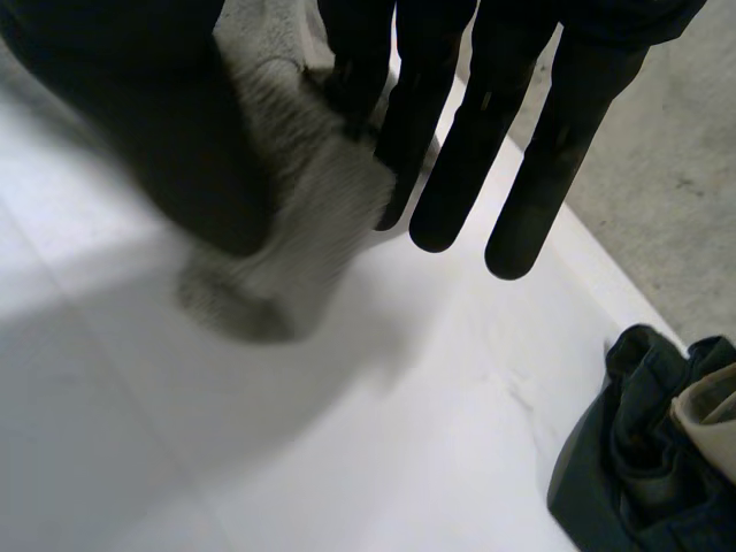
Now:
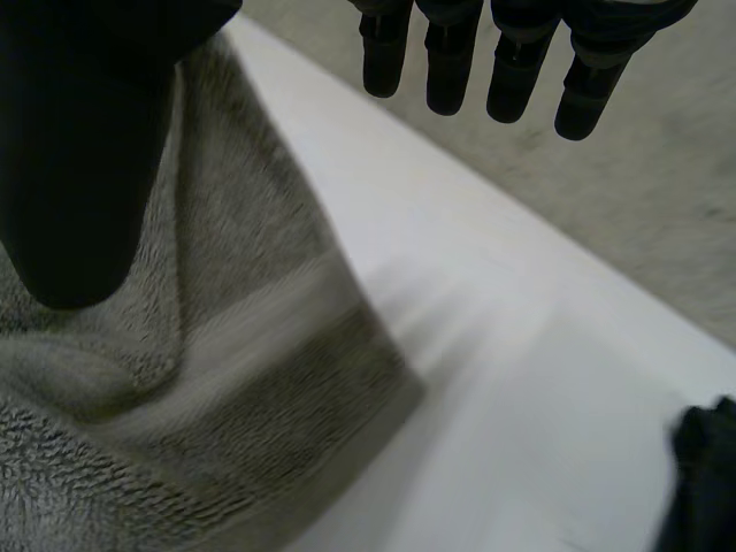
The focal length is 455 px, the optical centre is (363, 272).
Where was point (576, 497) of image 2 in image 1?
[526, 361]
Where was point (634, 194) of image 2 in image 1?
[620, 150]
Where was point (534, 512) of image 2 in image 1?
[489, 358]
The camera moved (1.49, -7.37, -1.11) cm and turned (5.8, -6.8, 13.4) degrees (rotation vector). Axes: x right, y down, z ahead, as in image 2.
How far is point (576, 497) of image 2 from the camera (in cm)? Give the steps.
Same point in image 1: (526, 361)
Lens distortion: small
With the camera's turn undone = (526, 361) rotated by (-5.8, 6.8, -13.4) degrees = (617, 365)
Shift in y = 365 - 497 = -132 px
Pixels from centre = 365 - 272 = 93 px
Depth = (focal length * move down - pixels from centre * move ahead) / shift = (455 * (-7.37) - 93 * (-1.11)) / (-132) = (-3353.35 - (-103.23)) / (-132) = -3250.12 / (-132) = 24.6 cm
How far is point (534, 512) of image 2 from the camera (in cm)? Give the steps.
Same point in image 1: (489, 358)
Lens distortion: small
With the camera's turn undone = (489, 358) rotated by (-5.8, 6.8, -13.4) degrees = (576, 371)
Shift in y = 371 - 512 = -141 px
Pixels from centre = 371 - 272 = 99 px
Depth = (focal length * move down - pixels from centre * move ahead) / shift = (455 * (-7.37) - 99 * (-1.11)) / (-141) = (-3353.35 - (-109.89)) / (-141) = -3243.46 / (-141) = 23.0 cm
